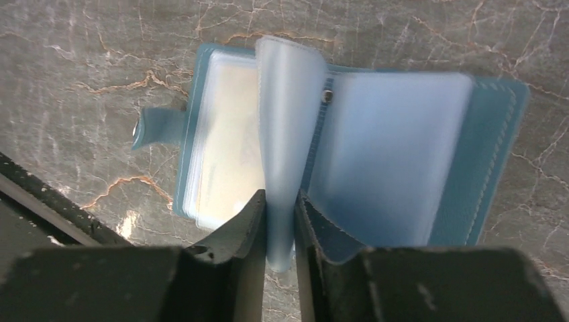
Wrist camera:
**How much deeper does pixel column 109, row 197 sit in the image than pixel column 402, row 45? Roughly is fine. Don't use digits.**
sixty-one millimetres

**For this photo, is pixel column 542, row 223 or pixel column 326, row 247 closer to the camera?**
pixel column 326, row 247

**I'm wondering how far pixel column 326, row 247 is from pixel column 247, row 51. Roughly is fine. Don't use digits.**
one hundred twenty-two millimetres

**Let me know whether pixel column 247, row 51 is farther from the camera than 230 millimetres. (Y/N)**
N

